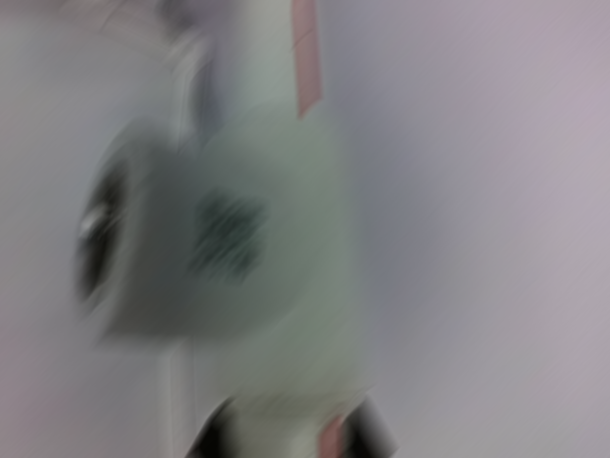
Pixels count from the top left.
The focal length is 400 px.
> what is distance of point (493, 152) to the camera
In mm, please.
416 millimeters from the camera.
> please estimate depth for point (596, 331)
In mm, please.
Point (596, 331) sits about 370 millimeters away.
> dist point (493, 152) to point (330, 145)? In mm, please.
Around 395 millimeters.
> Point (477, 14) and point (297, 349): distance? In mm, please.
Just about 458 millimeters.
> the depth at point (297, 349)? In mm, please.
Somewhere near 70 millimeters.
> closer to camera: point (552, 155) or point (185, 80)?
Point (552, 155) is the nearer one.
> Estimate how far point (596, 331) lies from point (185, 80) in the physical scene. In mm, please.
665 millimeters
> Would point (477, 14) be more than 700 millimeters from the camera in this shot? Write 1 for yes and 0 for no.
0
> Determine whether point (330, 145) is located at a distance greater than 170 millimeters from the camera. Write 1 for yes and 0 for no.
0
